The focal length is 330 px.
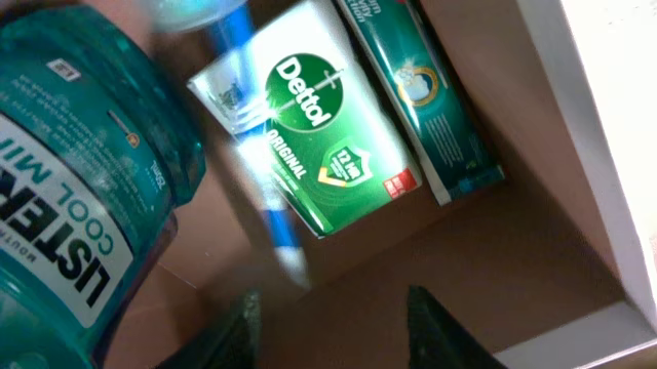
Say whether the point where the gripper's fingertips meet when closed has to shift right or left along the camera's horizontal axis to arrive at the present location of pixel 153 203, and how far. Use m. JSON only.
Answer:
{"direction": "left", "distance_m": 0.057}

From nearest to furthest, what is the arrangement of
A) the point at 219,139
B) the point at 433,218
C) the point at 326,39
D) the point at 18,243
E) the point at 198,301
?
the point at 18,243 → the point at 326,39 → the point at 219,139 → the point at 433,218 → the point at 198,301

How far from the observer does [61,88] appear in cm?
8.9

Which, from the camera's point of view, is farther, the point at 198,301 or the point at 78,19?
the point at 198,301

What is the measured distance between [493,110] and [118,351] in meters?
0.188

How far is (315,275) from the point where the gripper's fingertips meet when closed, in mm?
111

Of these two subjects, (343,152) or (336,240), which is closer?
(343,152)

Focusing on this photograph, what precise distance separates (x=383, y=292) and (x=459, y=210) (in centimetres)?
6.0

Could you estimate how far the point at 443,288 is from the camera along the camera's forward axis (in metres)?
0.155

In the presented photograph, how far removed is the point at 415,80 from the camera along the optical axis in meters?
0.126

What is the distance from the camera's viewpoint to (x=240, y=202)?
173 mm

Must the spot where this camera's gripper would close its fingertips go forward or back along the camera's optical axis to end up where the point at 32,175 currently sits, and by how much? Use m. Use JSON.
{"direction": "back", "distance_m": 0.023}

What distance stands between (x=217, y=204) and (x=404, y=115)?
0.341 ft

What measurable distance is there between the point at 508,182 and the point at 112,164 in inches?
6.55

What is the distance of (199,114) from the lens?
0.147 meters

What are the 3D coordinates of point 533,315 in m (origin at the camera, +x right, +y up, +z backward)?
(0.077, -0.049, -0.122)

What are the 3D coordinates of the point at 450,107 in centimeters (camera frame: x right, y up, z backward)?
(5.0, 3.1, -13.5)

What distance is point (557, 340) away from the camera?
0.112m

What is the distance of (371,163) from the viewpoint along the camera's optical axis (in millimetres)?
135

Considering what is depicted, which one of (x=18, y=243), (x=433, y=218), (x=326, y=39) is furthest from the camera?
(x=433, y=218)

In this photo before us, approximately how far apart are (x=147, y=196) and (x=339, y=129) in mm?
70

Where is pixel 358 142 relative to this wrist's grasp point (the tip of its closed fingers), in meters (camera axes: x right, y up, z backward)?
(0.013, 0.050, -0.035)

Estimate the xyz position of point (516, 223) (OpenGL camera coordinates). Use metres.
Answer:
(0.087, -0.018, -0.150)

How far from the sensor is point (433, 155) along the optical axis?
0.147 m

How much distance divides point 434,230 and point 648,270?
10.2cm

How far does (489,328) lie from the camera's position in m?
0.129
